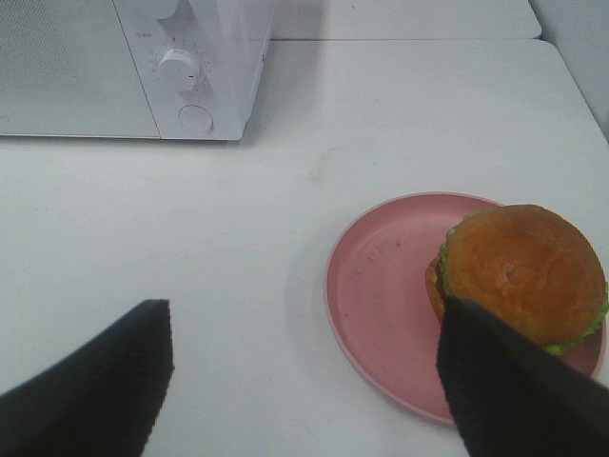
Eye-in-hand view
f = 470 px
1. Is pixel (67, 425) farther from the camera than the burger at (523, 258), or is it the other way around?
burger at (523, 258)
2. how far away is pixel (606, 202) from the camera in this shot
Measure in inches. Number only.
18.3
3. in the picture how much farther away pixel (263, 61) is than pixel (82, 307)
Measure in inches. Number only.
8.5
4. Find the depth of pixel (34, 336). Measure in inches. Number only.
15.6
